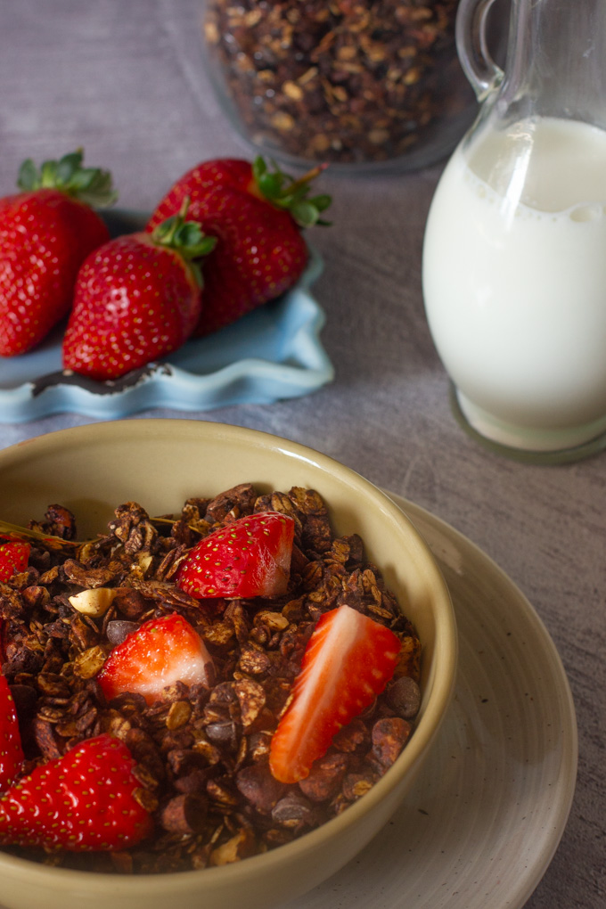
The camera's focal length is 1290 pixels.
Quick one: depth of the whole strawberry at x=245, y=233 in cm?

Depth: 32.8 centimetres.

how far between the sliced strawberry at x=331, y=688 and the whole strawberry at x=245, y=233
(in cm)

I'd say 14.3 centimetres.

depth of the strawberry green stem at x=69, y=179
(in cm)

That's 34.3 centimetres.

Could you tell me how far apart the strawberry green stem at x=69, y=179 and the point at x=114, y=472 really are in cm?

The distance is about 11.5 centimetres.

